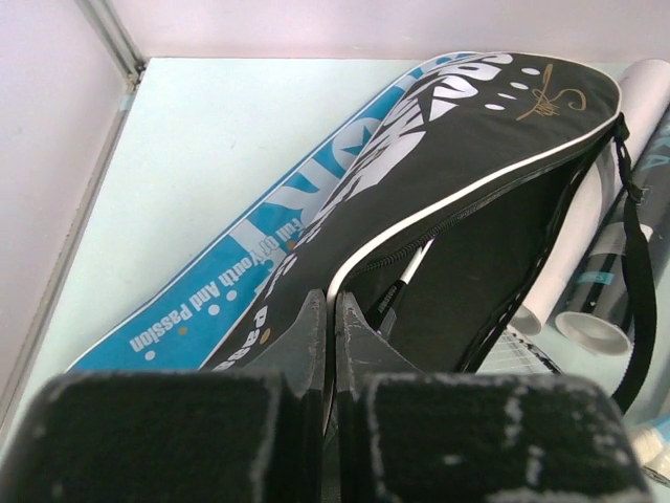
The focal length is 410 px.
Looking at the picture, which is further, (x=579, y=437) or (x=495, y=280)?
(x=495, y=280)

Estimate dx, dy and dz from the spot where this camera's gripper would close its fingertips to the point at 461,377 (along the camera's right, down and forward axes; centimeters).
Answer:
(1.2, -0.7, -11.4)

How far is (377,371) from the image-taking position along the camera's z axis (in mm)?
81

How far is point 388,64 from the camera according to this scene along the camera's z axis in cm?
60.9

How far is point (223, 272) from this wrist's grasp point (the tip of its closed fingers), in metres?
0.34

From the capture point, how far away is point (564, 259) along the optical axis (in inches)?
15.73

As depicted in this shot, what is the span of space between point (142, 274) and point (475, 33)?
55.3 centimetres

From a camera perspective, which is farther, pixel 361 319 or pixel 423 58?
pixel 423 58

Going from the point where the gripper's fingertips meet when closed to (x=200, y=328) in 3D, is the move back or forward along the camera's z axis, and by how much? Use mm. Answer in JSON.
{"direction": "forward", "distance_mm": 283}

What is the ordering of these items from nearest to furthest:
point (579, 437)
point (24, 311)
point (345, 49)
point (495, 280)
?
point (579, 437), point (495, 280), point (24, 311), point (345, 49)

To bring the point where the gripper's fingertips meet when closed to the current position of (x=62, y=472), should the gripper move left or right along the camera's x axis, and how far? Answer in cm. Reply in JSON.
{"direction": "left", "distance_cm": 1.9}

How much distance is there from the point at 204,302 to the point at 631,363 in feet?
1.40

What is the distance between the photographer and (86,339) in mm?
441

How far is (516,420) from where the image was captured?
32mm

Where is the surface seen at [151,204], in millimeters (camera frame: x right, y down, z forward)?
(-237, -63, 515)

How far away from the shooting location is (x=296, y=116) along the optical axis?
22.38 inches

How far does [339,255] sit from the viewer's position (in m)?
0.15

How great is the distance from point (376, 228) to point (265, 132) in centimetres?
44.6

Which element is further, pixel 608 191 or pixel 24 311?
pixel 24 311

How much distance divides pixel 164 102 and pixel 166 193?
0.16 m

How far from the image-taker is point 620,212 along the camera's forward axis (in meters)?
0.43

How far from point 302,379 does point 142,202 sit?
511mm

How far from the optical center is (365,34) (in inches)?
23.32

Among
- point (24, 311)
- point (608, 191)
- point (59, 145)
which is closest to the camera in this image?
point (608, 191)

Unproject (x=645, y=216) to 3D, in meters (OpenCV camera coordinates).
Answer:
(0.314, -0.039, 0.414)

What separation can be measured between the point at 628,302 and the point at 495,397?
42.8 centimetres

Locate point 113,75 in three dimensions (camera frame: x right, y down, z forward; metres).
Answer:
(-0.352, -0.279, 0.632)
